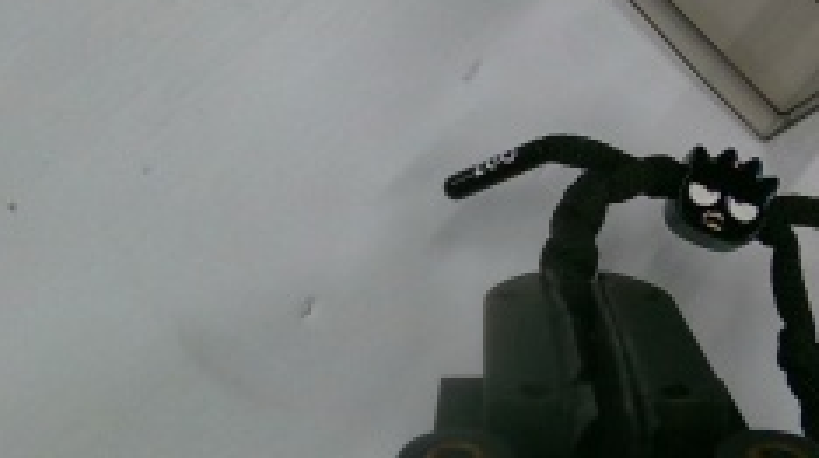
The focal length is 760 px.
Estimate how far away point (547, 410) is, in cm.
7.5
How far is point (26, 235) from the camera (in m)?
0.123
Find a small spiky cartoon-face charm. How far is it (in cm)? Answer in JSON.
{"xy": [722, 201], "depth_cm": 10.6}
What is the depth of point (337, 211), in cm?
13.4
